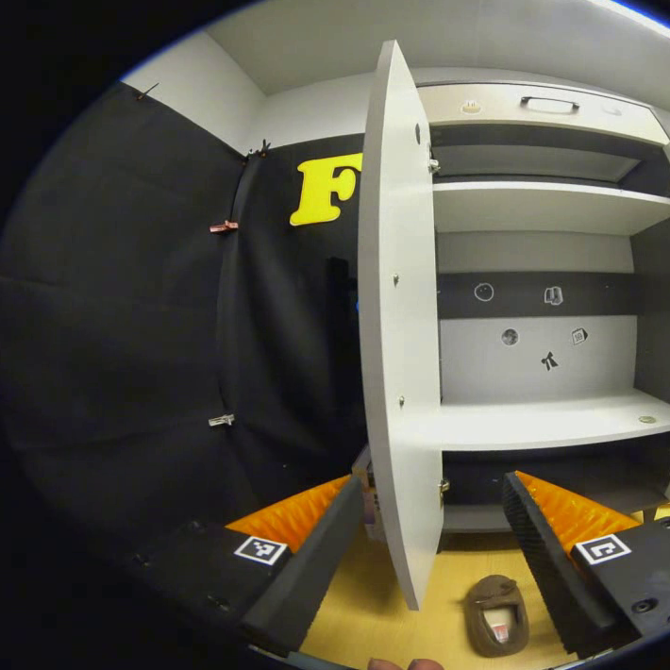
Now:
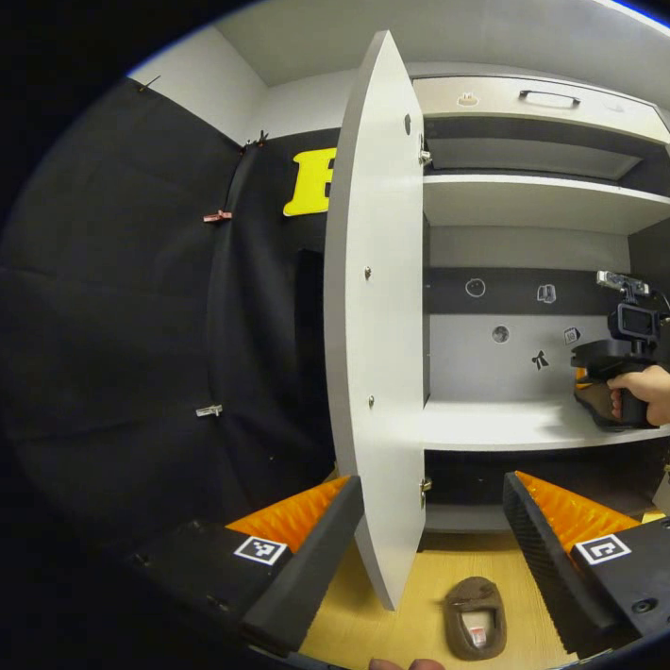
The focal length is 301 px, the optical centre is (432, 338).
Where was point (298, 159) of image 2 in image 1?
[302, 168]
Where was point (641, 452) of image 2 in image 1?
[646, 448]
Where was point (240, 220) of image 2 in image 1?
[246, 230]
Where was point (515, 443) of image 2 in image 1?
[527, 442]
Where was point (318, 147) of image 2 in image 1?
[321, 156]
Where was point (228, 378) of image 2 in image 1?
[240, 388]
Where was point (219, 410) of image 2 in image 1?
[231, 419]
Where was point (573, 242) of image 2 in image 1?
[577, 244]
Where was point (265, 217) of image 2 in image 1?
[272, 227]
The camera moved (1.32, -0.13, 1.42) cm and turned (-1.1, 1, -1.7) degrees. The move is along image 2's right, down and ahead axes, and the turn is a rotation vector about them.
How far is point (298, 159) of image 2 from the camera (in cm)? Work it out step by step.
Same point in image 1: (302, 168)
Lens distortion: too large to triangulate
Depth by eye: about 83.7 cm
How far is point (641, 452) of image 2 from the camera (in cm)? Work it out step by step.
Same point in image 1: (646, 448)
Lens distortion: too large to triangulate
Depth by eye: about 48.3 cm
